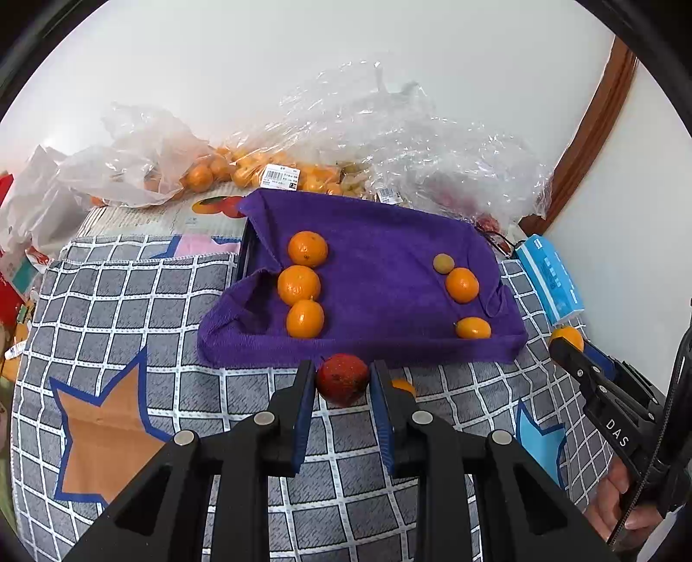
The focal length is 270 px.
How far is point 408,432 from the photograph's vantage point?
74 millimetres

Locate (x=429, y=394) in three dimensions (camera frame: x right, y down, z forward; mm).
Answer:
(86, 92, 239)

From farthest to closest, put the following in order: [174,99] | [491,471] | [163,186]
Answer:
[174,99], [163,186], [491,471]

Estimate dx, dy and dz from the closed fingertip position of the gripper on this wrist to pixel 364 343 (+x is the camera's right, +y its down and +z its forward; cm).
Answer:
(1.9, 0.0, 8.2)

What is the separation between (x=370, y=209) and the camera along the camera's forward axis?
13.34 inches

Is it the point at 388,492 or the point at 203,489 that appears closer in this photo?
the point at 203,489

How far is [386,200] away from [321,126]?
0.144m

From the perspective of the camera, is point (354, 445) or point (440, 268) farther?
point (440, 268)

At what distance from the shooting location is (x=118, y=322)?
7.65 inches

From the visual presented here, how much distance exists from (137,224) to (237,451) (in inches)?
13.51

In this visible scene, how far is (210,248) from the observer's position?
272 millimetres

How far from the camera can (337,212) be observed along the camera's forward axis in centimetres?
33.0

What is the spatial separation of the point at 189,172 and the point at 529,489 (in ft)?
1.444

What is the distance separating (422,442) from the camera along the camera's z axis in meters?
0.069

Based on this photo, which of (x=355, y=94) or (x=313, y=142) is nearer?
(x=355, y=94)

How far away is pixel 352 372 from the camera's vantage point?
112 millimetres

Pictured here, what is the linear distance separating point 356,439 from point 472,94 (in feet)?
1.799

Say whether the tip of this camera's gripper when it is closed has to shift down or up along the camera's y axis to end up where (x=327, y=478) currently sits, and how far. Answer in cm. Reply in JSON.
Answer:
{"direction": "down", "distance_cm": 10.3}

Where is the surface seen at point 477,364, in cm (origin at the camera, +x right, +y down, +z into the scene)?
(15.5, 7.3, 26.9)

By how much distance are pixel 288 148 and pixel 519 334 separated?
39.2 centimetres

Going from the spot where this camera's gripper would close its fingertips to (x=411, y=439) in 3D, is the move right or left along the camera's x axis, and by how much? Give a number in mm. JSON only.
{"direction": "right", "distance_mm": 22}

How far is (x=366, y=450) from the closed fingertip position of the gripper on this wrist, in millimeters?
111

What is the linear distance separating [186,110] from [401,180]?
0.364 metres

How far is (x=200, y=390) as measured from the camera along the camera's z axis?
7.17 inches

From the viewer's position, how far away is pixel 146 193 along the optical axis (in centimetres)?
22.9

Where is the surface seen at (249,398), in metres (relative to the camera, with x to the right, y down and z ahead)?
(-0.075, 0.080, 0.197)

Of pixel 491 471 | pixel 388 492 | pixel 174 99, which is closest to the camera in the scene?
pixel 491 471
